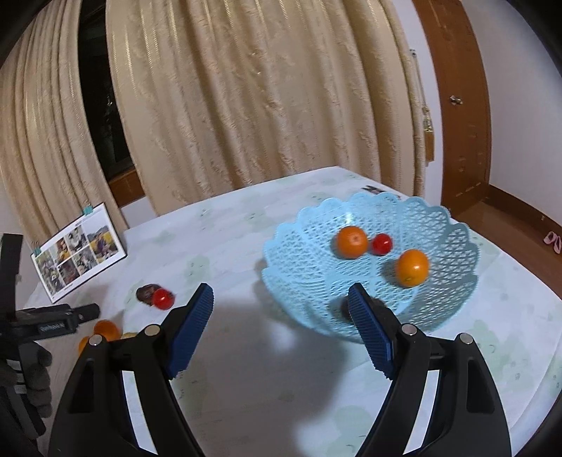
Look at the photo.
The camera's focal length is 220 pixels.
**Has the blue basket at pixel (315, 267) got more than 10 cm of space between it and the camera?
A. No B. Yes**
B

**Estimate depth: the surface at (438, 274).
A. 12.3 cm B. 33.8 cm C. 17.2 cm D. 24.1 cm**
C

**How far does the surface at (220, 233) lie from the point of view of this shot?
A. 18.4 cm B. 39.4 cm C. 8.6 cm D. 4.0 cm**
B

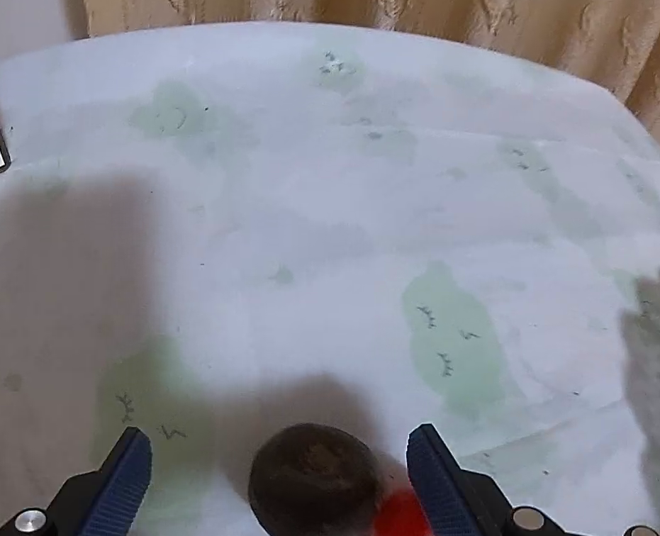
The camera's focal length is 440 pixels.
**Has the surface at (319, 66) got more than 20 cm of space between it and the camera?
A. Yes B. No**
A

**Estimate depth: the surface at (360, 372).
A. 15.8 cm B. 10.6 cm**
A

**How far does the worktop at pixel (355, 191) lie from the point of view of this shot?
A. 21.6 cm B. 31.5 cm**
A

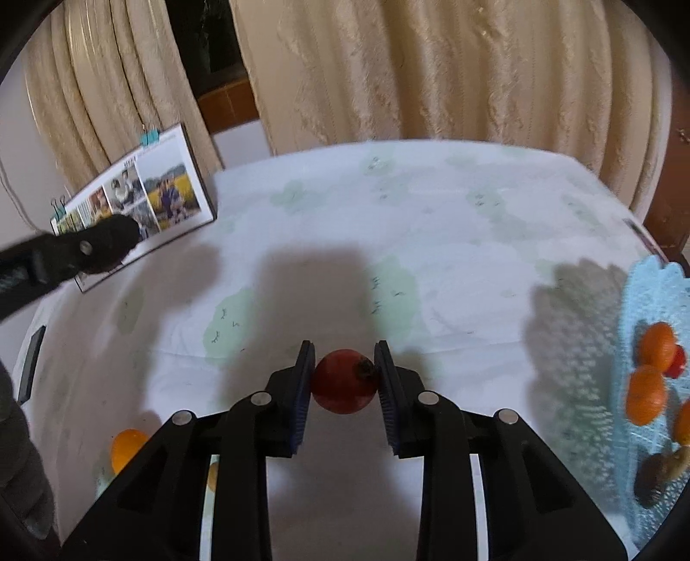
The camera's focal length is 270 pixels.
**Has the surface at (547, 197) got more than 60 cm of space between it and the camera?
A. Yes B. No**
B

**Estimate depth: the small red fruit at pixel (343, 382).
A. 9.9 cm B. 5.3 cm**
A

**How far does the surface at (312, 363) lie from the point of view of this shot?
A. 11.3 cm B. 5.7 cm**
A

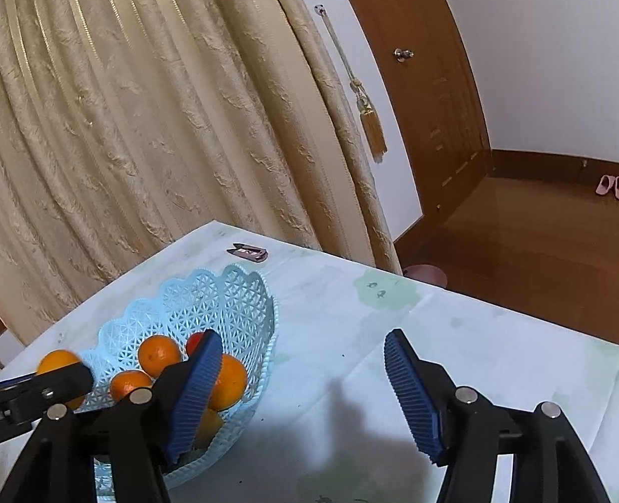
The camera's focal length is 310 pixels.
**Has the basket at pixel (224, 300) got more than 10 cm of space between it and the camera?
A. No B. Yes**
B

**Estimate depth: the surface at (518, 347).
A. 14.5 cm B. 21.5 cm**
A

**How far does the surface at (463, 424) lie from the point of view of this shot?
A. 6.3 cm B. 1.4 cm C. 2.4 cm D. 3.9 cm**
A

